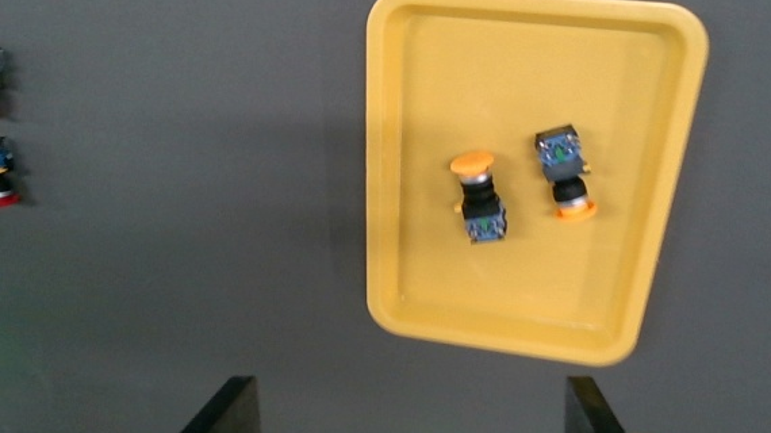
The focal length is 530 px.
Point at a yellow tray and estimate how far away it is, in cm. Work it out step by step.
Pixel: (476, 69)
Edge pixels: (366, 163), (674, 187)
Span in pixels = sqrt((674 - 366)^2 + (187 - 163)^2) = 309 px
Physical span: about 27.0 cm
Depth = focal length * physical span / span in pixels = 530 * 27.0 / 309 = 46.3 cm
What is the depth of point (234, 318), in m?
0.617
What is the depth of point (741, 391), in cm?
53.0
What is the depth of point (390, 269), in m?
0.537
